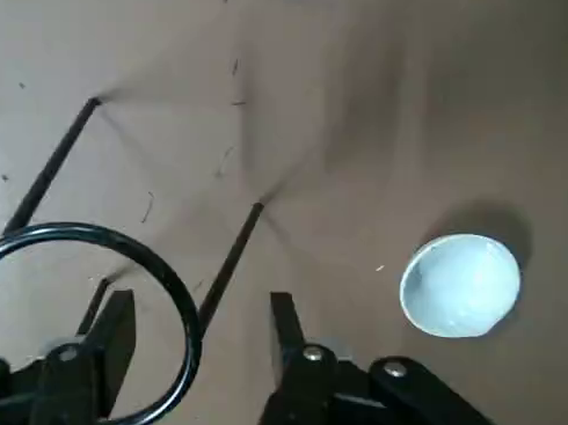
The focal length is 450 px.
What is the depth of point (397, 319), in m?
0.282
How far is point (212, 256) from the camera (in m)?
0.272
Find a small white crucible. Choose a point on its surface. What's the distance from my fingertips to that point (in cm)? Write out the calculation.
Where the fingertips would meet: at (204, 310), depth ≈ 15.6 cm
Small white crucible: at (460, 285), depth ≈ 26.7 cm
Forward = object depth - fingertip depth = 26.7 - 15.6 = 11.1 cm
Right of the fingertips ≈ 14.7 cm
Down from the fingertips ≈ 2.4 cm
Distance = sqrt(forward^2 + right^2 + down^2) = sqrt(11.1^2 + 14.7^2 + 2.4^2) = 18.6 cm
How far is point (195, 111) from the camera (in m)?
0.248
